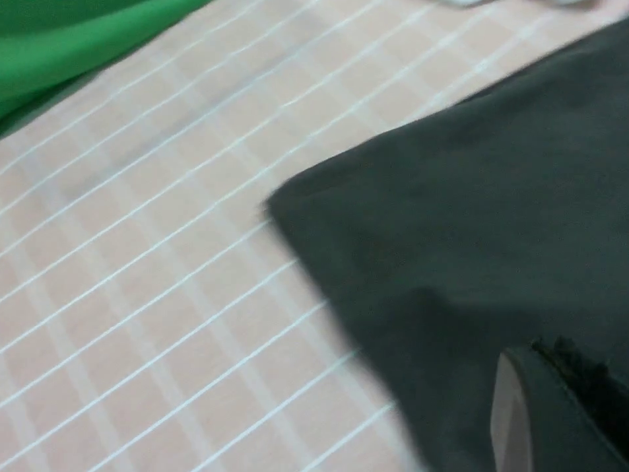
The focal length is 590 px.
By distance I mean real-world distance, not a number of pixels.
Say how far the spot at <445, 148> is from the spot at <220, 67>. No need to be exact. 0.22m
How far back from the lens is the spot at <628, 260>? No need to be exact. 0.35m
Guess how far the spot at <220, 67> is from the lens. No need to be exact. 0.51m
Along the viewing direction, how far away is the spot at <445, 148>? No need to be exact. 0.40m
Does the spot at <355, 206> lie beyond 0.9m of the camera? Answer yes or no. no
